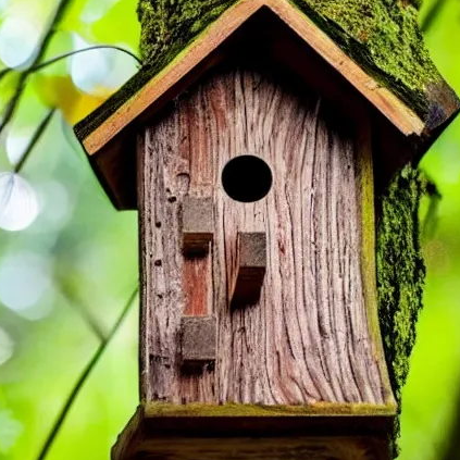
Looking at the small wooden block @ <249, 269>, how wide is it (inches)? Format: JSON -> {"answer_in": 0.6}
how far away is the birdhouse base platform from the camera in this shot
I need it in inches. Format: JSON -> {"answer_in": 29.6}
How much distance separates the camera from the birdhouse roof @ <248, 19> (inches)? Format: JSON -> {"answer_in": 31.5}
